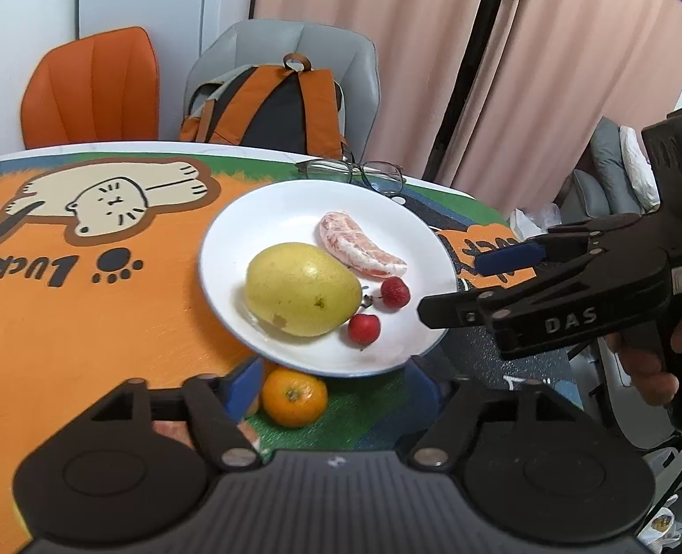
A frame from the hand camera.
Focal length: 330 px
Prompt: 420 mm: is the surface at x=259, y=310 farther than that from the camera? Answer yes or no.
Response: No

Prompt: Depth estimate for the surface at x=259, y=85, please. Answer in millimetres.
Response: The camera is 596 mm from the surface at x=259, y=85.

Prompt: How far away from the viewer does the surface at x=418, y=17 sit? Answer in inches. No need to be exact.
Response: The camera is 40 in from the surface at x=418, y=17.

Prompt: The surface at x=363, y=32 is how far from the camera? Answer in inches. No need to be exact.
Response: It's 43 in away.

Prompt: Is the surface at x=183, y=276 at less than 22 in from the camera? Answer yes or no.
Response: Yes

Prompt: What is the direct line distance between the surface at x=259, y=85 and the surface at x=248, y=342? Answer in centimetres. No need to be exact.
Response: It's about 62 cm.

